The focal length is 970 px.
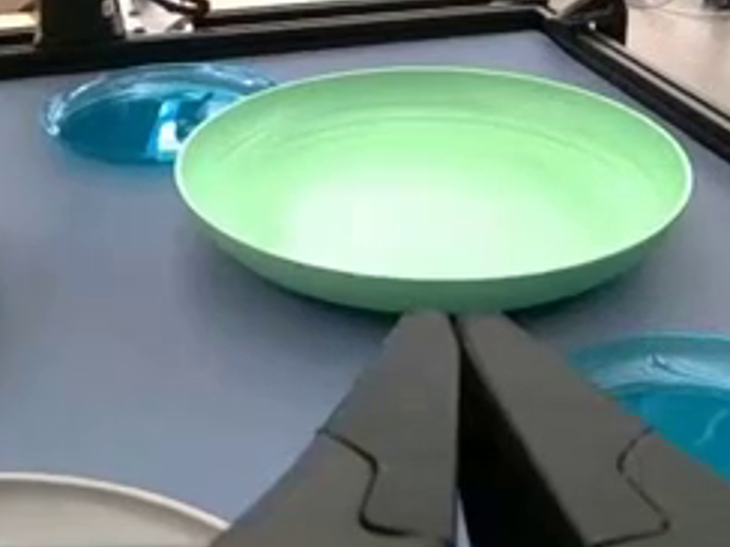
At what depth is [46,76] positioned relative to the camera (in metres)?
0.749

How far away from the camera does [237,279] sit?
473 mm

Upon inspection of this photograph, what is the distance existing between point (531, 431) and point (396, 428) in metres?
0.011

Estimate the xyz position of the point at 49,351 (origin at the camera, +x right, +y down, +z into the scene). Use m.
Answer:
(-0.138, 0.034, 0.421)

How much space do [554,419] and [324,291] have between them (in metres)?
0.351

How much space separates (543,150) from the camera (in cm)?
56.9

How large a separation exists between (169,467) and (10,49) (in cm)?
51.3

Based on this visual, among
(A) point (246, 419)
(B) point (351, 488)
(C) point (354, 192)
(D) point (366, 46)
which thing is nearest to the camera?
(B) point (351, 488)

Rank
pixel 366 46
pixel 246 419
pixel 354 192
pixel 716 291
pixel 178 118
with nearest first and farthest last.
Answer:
pixel 246 419 < pixel 716 291 < pixel 354 192 < pixel 178 118 < pixel 366 46

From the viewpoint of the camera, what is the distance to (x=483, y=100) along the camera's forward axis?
603 mm

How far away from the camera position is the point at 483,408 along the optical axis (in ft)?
0.277

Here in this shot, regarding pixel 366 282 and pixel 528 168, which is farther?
pixel 528 168

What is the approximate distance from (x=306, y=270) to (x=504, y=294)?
86 millimetres

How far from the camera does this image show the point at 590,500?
6.5cm

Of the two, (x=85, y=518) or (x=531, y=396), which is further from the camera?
(x=85, y=518)

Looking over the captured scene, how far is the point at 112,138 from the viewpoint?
0.617 metres

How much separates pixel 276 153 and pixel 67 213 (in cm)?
12.4

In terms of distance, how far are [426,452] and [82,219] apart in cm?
49.3

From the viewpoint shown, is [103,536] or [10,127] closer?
[103,536]

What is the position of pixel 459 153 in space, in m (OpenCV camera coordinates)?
(0.057, -0.074, 0.585)

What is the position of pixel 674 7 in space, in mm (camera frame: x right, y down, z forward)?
(1355, -1168, 4140)

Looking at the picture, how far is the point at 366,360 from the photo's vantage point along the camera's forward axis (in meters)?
0.413

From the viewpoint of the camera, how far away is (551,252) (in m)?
0.483
